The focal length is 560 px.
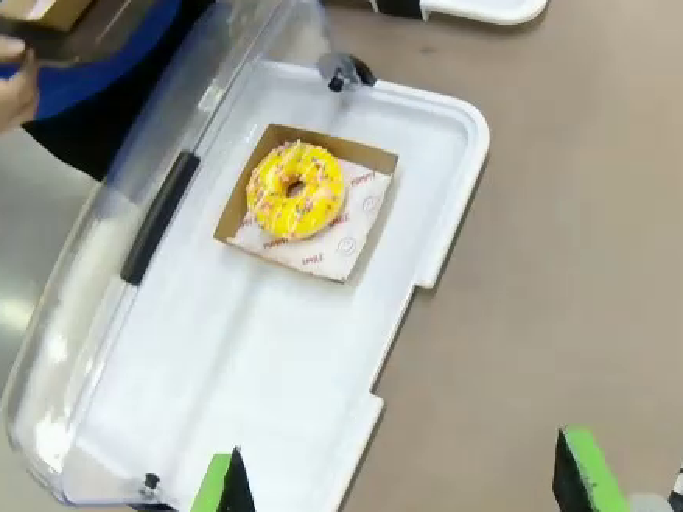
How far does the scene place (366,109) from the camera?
0.549 meters

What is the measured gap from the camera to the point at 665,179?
456 millimetres

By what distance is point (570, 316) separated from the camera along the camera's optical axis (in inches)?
17.51

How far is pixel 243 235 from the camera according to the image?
1.770ft

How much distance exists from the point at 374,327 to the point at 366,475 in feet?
0.417

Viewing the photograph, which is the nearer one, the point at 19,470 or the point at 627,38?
the point at 627,38

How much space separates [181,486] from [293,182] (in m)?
0.305

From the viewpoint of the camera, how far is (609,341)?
429 millimetres

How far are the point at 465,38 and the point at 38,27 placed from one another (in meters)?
0.418

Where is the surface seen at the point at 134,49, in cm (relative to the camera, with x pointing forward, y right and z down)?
(68.3, -27.7, -27.6)

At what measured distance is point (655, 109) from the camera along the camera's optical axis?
0.478 meters

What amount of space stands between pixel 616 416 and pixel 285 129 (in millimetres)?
401

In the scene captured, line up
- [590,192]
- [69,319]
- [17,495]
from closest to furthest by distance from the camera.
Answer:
[69,319]
[590,192]
[17,495]

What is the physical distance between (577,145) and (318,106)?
0.264 meters

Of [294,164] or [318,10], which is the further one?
[294,164]

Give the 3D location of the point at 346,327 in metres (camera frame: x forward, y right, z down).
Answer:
(0.489, 0.004, 0.062)

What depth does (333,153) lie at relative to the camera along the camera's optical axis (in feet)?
1.755

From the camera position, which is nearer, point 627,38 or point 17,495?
point 627,38

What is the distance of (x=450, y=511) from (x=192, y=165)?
1.086ft

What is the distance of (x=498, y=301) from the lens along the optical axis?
1.527 ft

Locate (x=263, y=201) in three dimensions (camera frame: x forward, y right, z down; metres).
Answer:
(0.515, -0.072, -0.050)

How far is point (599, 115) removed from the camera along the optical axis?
1.613 ft

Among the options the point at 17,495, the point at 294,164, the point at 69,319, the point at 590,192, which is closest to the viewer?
the point at 69,319
